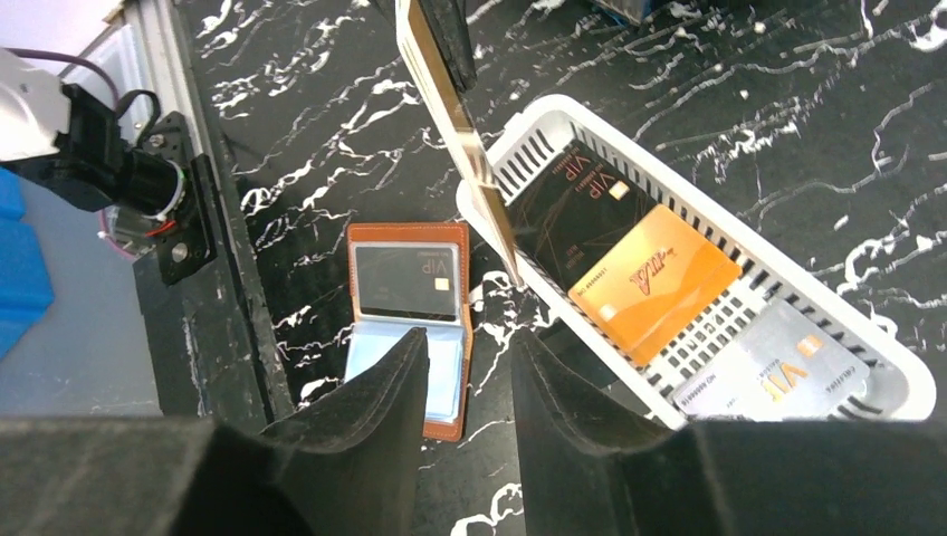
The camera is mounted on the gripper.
<question>Because of the whitish VIP card at pixel column 784, row 373, which side of the frame is the risky lane, left or right?</question>
<answer>right</answer>
<question>Sweeping left in the camera image, does the gripper travel toward or away from the orange-gold card at pixel column 666, row 273?</question>
<answer>away from</answer>
<question>Looking through the wrist camera, on which side of the gripper would you find the whitish VIP card at pixel column 784, row 373: right or left?</question>
<answer>right</answer>
